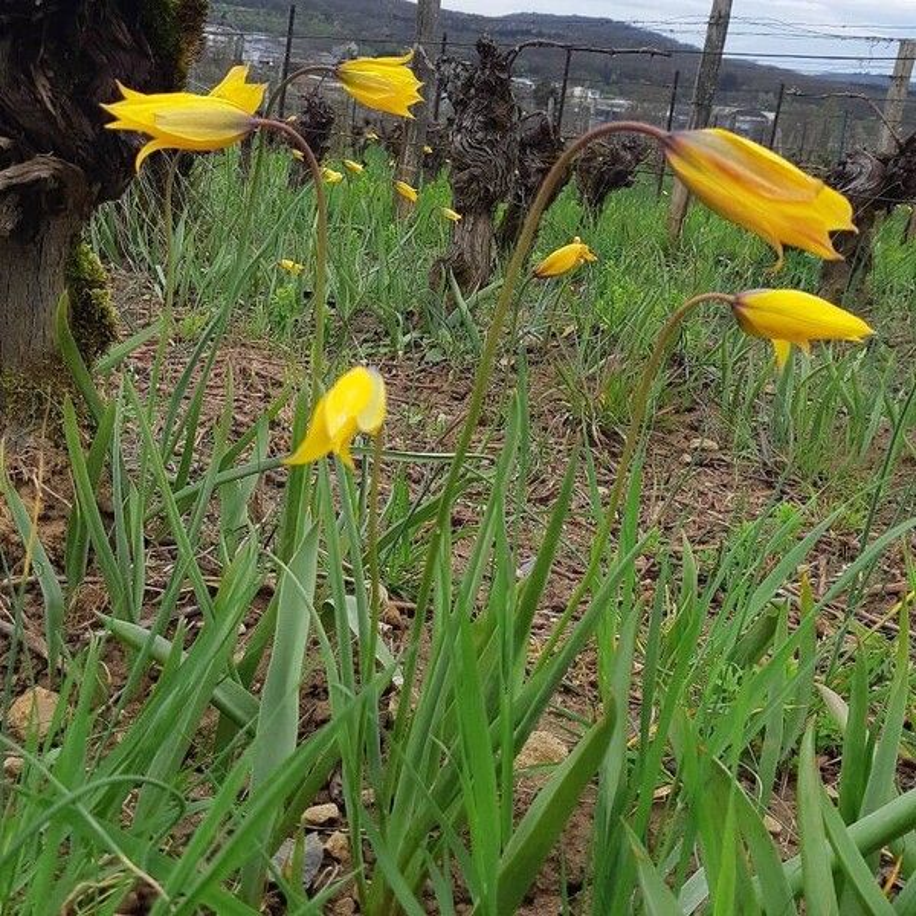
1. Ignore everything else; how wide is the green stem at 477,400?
0.4cm.
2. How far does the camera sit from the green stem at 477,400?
66.9cm.
